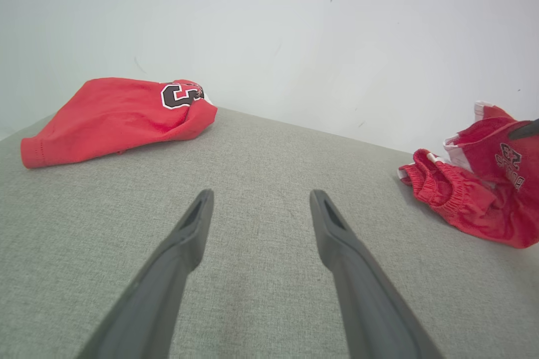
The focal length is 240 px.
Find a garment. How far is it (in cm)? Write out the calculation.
Location: (488, 199)
Opposite edges: (472, 233), (512, 118)
Size in the image = √((512 - 472)² + (233 - 118)²) = 122 px
Physical size ≈ 13.8 cm
Distance from the camera = focal length × physical size / size in the image = 240 × 13.8 / 122 = 27.1 cm
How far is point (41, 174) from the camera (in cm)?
22.6
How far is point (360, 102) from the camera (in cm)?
60.0
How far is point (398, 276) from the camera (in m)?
0.220
